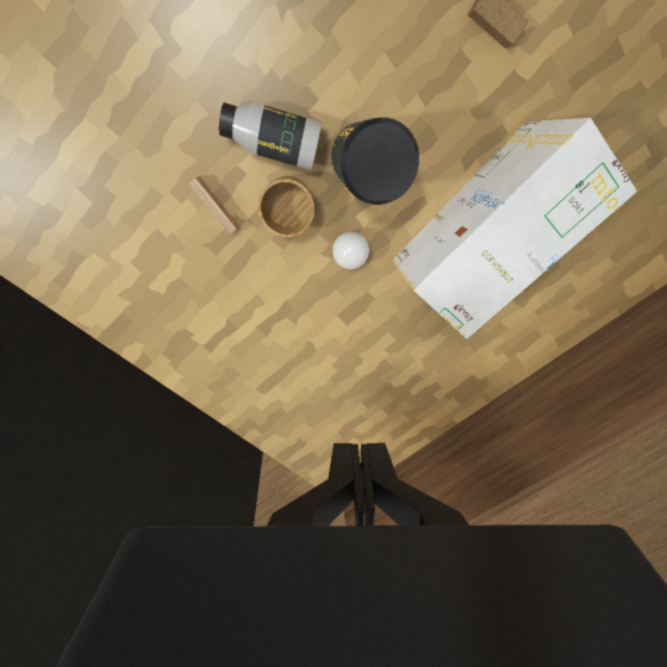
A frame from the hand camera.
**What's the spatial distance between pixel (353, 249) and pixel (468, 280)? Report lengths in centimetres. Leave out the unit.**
13

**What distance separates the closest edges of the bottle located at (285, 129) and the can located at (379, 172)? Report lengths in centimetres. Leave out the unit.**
2

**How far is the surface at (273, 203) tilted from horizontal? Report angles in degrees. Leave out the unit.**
0

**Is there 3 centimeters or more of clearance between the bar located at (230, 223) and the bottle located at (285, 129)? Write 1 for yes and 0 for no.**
1

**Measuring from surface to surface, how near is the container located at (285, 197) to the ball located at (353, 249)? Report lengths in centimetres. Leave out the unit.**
4

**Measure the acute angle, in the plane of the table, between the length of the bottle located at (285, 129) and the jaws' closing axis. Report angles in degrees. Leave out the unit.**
15

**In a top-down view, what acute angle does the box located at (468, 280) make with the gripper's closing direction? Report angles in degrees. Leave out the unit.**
48

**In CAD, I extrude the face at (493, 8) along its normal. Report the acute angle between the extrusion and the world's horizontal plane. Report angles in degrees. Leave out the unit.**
90

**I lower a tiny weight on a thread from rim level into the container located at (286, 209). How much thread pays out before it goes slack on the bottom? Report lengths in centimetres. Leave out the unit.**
3

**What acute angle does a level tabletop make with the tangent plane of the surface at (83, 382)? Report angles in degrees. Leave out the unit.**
90

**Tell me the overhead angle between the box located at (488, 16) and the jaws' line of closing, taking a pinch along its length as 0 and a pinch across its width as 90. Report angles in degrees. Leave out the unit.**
30

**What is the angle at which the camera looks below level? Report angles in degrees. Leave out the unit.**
62

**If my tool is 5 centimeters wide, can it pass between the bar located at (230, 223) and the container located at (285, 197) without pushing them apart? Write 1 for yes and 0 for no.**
0

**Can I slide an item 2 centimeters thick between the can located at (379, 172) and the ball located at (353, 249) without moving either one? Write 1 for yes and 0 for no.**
1

